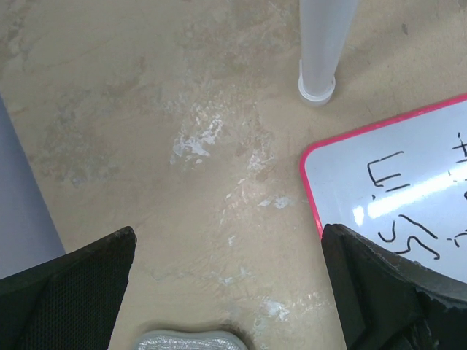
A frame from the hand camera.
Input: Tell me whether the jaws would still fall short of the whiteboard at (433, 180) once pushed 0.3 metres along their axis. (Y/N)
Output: N.
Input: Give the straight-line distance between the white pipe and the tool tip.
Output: Roughly 0.105 metres.
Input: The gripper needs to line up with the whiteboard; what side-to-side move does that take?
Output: 0.192 metres right.
